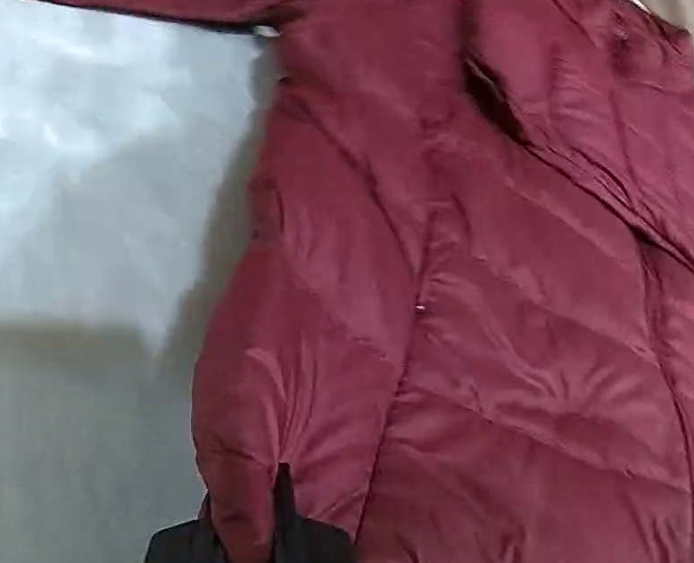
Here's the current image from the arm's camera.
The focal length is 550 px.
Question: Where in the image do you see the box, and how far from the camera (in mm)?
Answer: Not found

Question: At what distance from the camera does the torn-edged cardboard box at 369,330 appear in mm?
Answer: No torn-edged cardboard box visible

